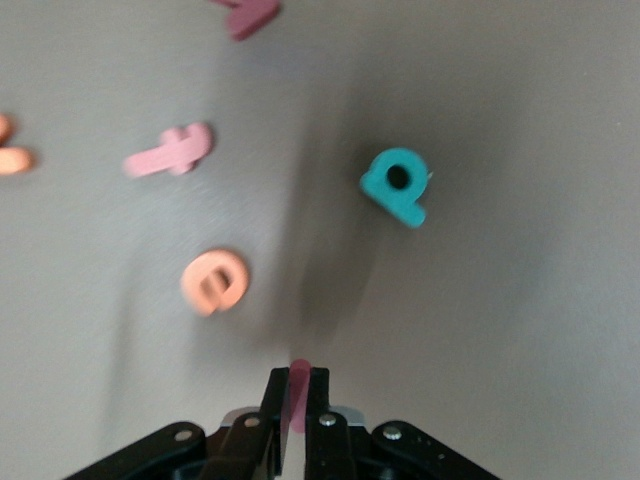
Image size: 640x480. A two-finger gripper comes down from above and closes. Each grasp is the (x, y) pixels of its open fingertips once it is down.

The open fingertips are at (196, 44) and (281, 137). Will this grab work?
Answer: No

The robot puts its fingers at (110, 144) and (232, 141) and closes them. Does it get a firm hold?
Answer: Yes

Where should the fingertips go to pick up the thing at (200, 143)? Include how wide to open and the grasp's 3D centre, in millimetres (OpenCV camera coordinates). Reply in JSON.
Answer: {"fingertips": [[143, 114], [207, 194]], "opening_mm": 39, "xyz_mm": [-59, -36, 155]}

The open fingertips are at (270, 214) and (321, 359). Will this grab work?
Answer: No

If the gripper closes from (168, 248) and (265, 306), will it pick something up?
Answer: Yes

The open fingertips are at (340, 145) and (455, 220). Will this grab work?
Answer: Yes

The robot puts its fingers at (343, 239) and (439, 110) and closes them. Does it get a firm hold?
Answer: Yes

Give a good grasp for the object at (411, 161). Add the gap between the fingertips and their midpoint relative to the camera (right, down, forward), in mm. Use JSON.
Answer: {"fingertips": [[369, 228], [433, 138]], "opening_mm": 47, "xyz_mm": [34, -26, 166]}

